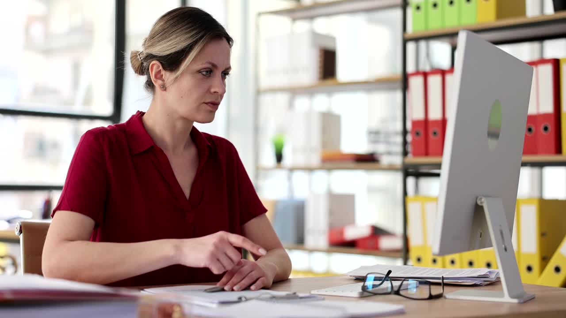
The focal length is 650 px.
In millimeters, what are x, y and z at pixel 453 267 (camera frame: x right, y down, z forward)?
(763, 486, 2904)

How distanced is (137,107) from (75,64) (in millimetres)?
453

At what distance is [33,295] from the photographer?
733 mm

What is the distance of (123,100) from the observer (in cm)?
384

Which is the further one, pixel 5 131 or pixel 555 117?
pixel 5 131

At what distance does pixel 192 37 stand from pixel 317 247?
7.16 feet

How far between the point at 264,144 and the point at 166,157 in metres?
2.50

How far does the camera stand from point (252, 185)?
6.21 feet

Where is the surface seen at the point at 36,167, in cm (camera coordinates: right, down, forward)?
(-133, 5, 351)

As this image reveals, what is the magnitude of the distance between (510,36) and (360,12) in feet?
3.93

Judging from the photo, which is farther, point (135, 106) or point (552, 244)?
point (135, 106)

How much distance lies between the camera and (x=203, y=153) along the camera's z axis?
180 cm

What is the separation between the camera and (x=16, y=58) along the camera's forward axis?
344 cm

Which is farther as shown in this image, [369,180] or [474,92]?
[369,180]

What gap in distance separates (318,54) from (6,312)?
3.15 metres

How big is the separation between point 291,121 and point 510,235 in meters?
2.50

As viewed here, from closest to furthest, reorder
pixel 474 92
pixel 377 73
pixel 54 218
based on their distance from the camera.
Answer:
pixel 474 92 → pixel 54 218 → pixel 377 73

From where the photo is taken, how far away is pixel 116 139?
1.65 m

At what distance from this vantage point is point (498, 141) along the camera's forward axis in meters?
1.29

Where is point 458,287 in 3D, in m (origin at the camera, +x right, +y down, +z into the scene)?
(0.39, 0.28, 1.42)

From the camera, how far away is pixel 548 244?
8.57 ft

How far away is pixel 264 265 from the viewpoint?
1.45 metres

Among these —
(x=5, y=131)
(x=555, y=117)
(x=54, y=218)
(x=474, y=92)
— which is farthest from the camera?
(x=5, y=131)
